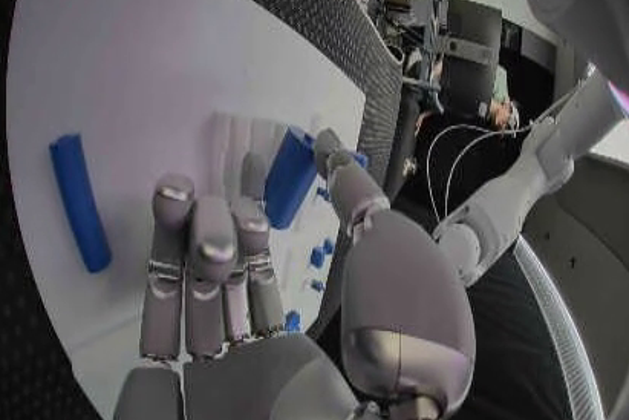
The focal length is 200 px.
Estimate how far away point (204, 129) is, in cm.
11.4
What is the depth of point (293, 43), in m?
0.150
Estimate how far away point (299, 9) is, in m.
0.146
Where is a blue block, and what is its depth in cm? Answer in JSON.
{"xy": [291, 177], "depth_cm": 14.7}
